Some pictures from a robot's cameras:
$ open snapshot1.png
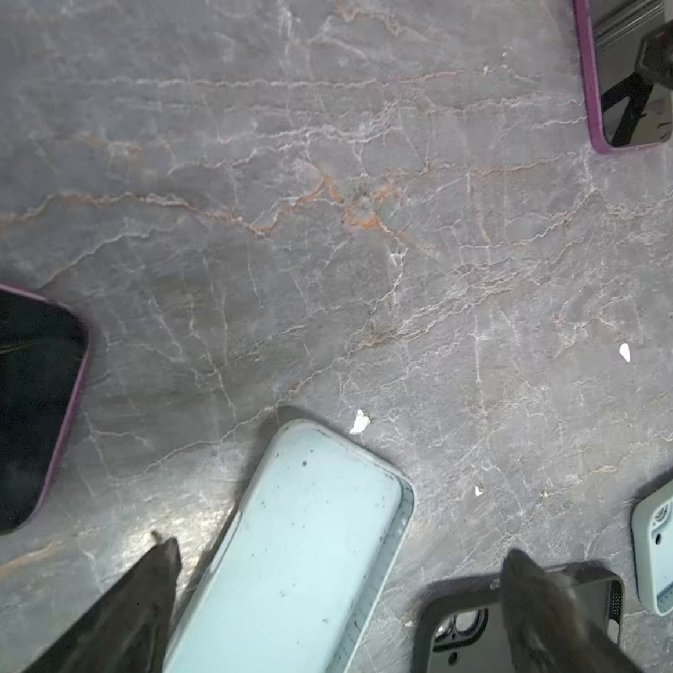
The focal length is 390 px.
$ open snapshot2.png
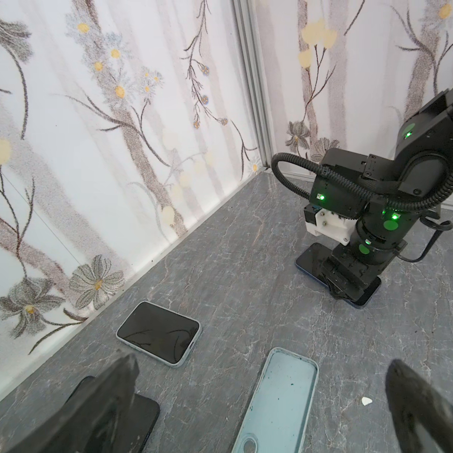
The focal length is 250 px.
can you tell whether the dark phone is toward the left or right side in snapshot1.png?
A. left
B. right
B

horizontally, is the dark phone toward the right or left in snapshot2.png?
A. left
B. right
A

